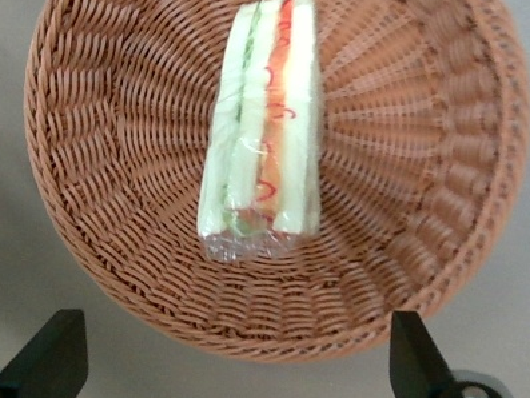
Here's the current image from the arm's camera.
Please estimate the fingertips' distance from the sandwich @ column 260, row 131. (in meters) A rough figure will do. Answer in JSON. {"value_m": 0.10}
